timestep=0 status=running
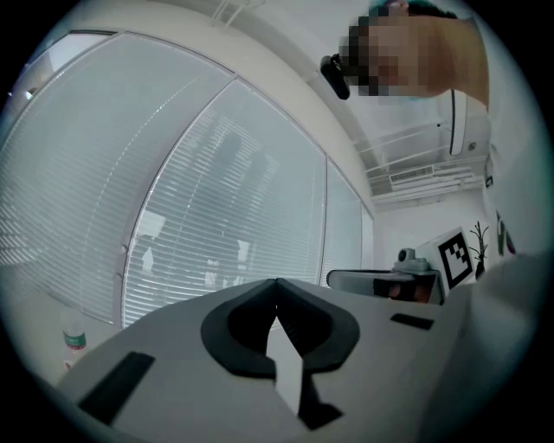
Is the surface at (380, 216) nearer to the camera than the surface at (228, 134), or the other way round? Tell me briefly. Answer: The surface at (228, 134).
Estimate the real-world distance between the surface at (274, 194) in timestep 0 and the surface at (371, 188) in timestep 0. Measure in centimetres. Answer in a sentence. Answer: I get 321 cm.
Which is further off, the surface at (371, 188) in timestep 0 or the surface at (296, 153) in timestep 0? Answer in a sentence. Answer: I think the surface at (371, 188) in timestep 0.
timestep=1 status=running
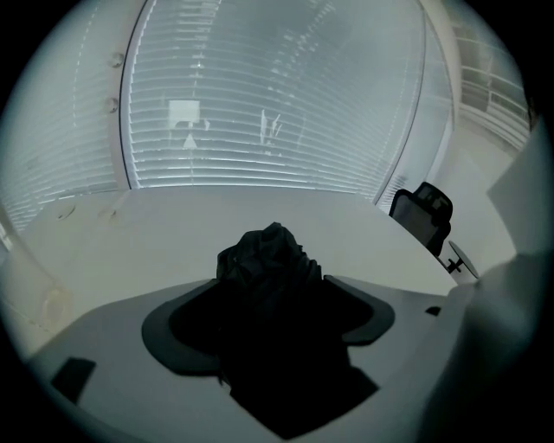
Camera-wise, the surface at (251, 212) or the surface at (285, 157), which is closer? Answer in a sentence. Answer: The surface at (251, 212) is nearer the lens.
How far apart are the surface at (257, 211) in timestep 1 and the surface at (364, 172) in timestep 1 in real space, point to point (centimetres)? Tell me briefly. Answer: 53 cm or so.
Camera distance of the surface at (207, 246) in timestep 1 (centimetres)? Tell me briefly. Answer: Roughly 18 cm from the viewpoint.
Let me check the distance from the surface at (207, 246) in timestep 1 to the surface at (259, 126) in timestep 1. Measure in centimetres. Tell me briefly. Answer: roughly 29 cm
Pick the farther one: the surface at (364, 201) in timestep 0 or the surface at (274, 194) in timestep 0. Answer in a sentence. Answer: That's the surface at (364, 201) in timestep 0.
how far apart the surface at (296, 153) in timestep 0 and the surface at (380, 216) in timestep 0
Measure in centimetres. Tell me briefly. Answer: Just about 298 cm.
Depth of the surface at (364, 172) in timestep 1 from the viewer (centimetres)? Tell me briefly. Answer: Maybe 51 cm.
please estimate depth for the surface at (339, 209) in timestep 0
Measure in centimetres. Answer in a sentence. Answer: I'd estimate 124 cm.
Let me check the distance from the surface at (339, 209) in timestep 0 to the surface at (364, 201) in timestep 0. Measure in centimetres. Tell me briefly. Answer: Just about 123 cm.
